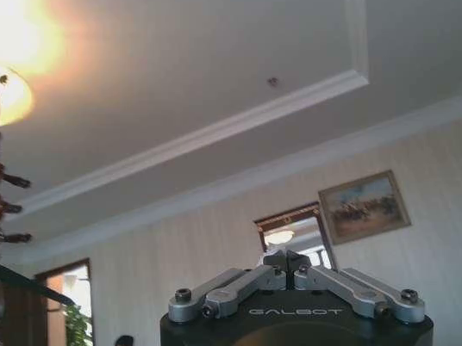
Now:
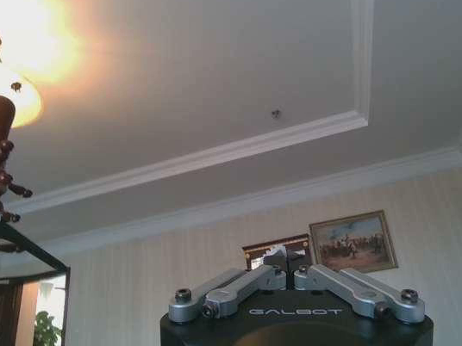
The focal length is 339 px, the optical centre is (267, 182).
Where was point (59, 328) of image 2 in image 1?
[88, 316]
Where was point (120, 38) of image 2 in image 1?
[101, 18]
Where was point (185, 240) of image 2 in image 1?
[197, 220]
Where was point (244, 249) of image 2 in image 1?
[256, 222]
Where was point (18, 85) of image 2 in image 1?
[5, 78]
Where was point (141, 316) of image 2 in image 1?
[163, 297]
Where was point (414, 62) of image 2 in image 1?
[410, 9]
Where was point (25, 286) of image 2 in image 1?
[49, 280]
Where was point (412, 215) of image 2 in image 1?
[421, 171]
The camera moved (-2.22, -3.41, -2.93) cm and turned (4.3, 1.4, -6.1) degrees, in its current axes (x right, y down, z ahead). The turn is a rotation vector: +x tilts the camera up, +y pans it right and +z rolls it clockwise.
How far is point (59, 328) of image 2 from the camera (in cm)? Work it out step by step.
Match in image 1: (88, 316)
Lens distortion: small
Corrected for the turn = (88, 316) rotated by (-4.3, -1.4, 6.1) degrees = (56, 327)
Disparity in x = 56 - 59 = -3 px, too small to triangulate
Estimated depth ≈ 415.2 cm
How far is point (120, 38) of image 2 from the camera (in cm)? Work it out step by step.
Match in image 1: (101, 18)
Lens distortion: small
Corrected for the turn = (101, 18) rotated by (-4.3, -1.4, 6.1) degrees = (113, 30)
Disparity in y = 30 - 38 = -8 px, too small to triangulate
Estimated depth ≈ 188.3 cm
